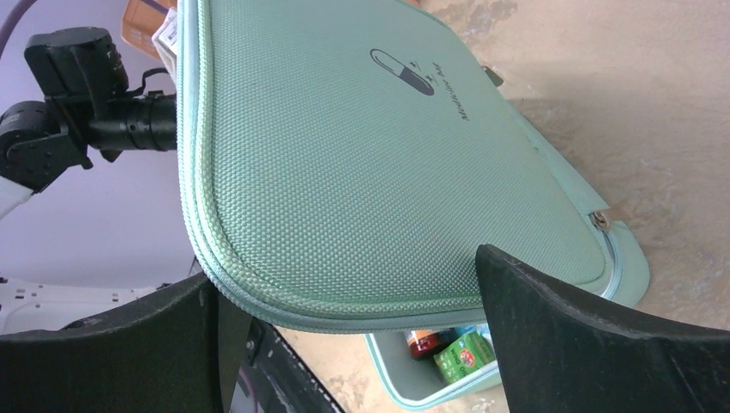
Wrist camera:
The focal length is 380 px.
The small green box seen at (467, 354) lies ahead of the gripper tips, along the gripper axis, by twenty-four millimetres.
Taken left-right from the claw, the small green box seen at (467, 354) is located eighty-five millimetres to the right.
